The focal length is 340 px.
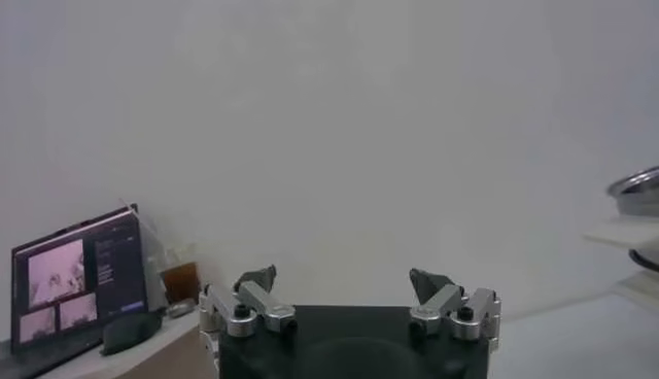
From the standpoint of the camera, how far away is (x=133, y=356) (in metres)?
0.450

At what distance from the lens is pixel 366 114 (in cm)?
69.1

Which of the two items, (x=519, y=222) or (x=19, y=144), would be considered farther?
(x=19, y=144)

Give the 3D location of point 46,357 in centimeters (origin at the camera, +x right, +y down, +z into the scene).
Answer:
(-49.0, 28.1, 58.4)

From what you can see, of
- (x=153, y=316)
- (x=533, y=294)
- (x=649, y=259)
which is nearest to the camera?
(x=649, y=259)

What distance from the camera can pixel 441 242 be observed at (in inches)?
26.08

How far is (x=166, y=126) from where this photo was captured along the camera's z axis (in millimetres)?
792

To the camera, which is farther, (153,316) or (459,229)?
(459,229)

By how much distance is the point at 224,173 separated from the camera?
0.762 metres

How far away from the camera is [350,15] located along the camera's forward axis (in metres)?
0.691

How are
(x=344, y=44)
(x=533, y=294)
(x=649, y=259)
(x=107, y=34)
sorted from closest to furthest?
(x=649, y=259)
(x=533, y=294)
(x=344, y=44)
(x=107, y=34)

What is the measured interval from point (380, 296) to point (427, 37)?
521mm

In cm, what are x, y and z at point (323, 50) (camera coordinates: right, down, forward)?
(-1.2, -29.9, 70.5)

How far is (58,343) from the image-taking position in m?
0.744

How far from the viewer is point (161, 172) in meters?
0.799

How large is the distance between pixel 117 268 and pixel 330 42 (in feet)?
2.296

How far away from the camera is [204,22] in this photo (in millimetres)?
761

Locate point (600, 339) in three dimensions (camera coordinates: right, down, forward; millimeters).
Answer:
(372, 197, 461)

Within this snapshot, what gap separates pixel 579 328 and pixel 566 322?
0.083ft

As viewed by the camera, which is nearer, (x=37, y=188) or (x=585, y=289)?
(x=585, y=289)

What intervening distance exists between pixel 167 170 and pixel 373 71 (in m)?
0.519

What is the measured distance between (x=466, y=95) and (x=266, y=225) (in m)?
0.486

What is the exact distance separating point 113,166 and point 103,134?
84 millimetres
